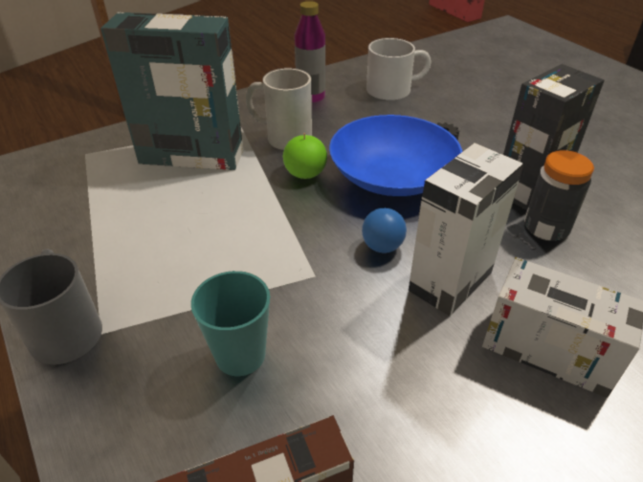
Query: how far away is the jar at pixel x=559, y=195 from the camera in this shot
(Unit: cm) Answer in JSON.
Result: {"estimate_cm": 66.5}
Query: If you measured straight from the bottle at pixel x=311, y=49 to the jar at pixel x=559, y=195 with a ruler, what would you get? (Unit: cm) Answer in JSON.
Result: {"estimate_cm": 49.0}
Query: 100 cm: is the cup at pixel x=233, y=309 farther than that from the camera? Answer in JSON.
Result: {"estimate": false}
Query: How far is the bottle at pixel x=311, y=49 from me, looking through this camera? (Unit: cm) Answer in JSON.
Result: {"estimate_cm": 93.1}
